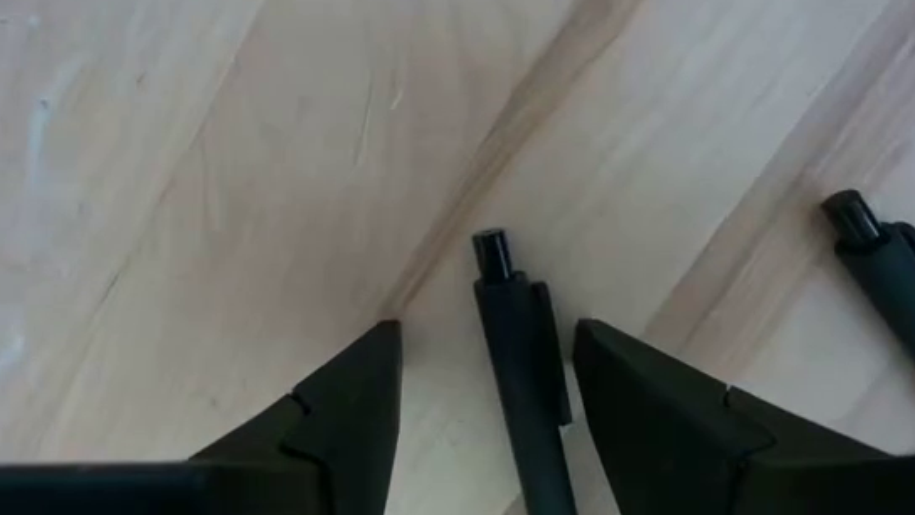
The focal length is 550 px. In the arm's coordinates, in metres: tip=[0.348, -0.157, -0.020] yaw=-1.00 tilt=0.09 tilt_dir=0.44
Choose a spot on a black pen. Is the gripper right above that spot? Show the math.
Black pen: at (527, 381)
Going straight down, the gripper lands at: (485, 338)
Gap right in the image ≈ 0.005 m
Gap up in the image ≈ 0.000 m
Image right, in the arm's axes = (cos(yaw), sin(yaw)) = (cos(-1.00), sin(-1.00)) = (0.540, -0.841)
Image up, in the arm's axes = (-sin(yaw), cos(yaw)) = (0.841, 0.540)
Move = gap right × image right + gap up × image up = 0.005 × (0.540, -0.841) + 0.000 × (0.841, 0.540) = (0.003, -0.004) m
Target = tip + move = (0.348, -0.157) + (0.003, -0.004) = (0.351, -0.161) m
Distance to move = √(0.003² + (-0.004)²) = 0.005 m
Lined up (within 0.02 m)? 0.005 < 0.02, so yes
